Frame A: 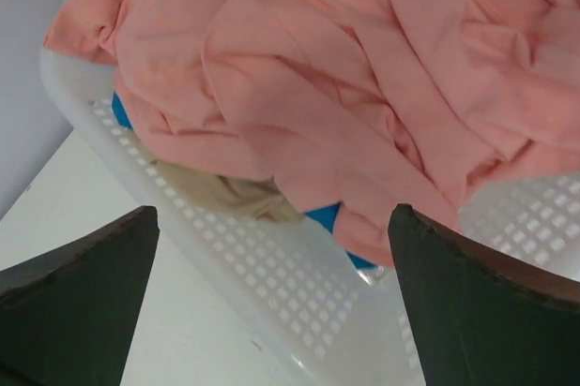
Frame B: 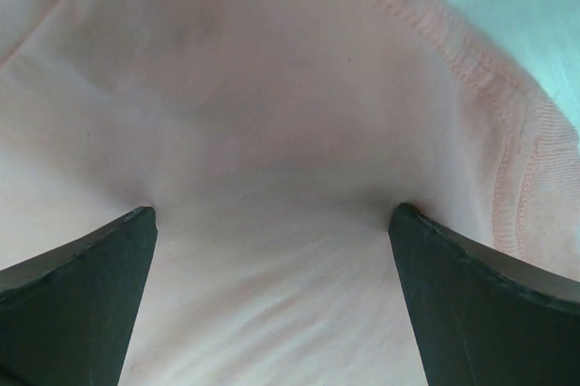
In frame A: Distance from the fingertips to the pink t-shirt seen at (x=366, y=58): 13 centimetres.
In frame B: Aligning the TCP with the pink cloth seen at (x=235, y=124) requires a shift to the left.
